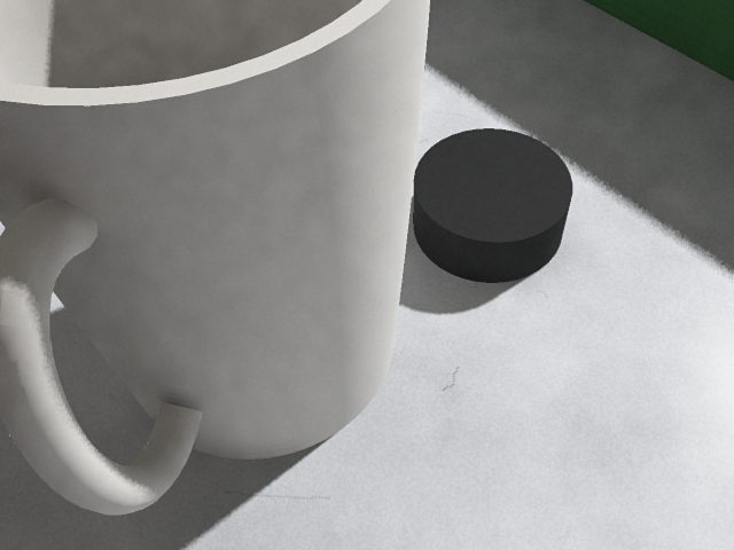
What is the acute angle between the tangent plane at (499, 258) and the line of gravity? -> 0°
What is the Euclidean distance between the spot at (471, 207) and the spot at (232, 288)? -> 11.3 cm
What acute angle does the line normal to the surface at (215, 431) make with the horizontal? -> 5°
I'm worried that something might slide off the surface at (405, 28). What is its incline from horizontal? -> 88°
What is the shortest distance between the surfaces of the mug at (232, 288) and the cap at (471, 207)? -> 1.7 cm
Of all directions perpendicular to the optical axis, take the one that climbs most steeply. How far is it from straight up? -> 52°
